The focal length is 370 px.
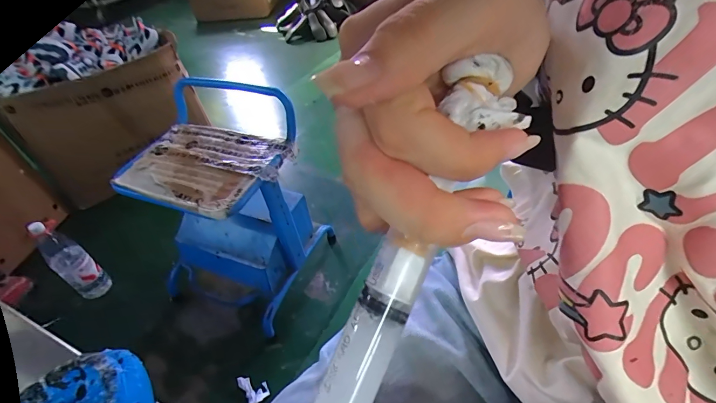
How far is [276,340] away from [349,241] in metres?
0.395

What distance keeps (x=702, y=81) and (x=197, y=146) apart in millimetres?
966

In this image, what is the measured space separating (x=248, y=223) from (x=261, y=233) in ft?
0.149

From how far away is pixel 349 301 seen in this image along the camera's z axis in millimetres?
1110

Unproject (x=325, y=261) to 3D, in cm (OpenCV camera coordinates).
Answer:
(-10.5, 19.2, 120.7)

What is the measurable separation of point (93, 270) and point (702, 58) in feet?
4.638

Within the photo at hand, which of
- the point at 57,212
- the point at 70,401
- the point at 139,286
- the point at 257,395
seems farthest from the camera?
the point at 57,212

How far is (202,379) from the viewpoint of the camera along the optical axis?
1.012 m

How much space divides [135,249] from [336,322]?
0.834 metres

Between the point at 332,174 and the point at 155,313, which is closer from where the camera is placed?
the point at 155,313

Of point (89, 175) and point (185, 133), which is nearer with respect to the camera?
point (185, 133)

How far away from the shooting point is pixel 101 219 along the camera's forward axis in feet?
4.716

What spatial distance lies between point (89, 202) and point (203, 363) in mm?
945

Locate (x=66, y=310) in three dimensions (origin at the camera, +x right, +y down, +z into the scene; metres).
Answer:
(-0.897, 0.334, 1.150)

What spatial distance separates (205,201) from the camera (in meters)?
0.795

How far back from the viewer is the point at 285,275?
3.426ft

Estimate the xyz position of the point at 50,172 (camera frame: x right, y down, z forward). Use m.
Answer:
(-1.141, -0.107, 1.390)

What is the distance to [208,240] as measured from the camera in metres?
1.036

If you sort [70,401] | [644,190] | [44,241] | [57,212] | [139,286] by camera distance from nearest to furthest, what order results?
[644,190], [70,401], [44,241], [139,286], [57,212]

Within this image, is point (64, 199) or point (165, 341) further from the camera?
point (64, 199)

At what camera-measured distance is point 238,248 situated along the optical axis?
102.0 centimetres

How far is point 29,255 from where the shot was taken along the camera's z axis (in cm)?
133.3

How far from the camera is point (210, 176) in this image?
84.6cm
